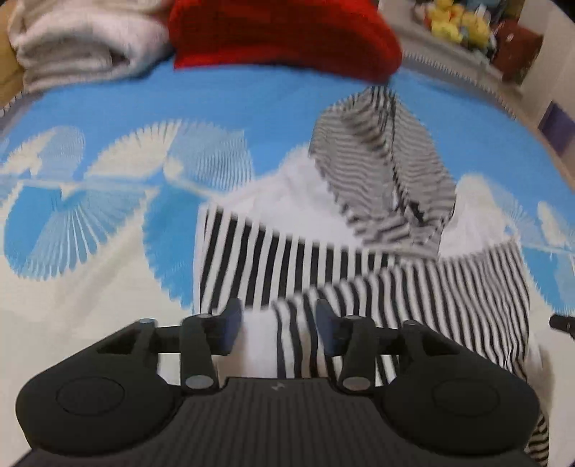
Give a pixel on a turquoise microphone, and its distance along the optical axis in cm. can't see any turquoise microphone
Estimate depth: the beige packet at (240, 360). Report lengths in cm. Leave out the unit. not found
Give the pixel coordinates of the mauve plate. not in the image
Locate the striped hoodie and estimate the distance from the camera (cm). (359, 273), 28.2 centimeters
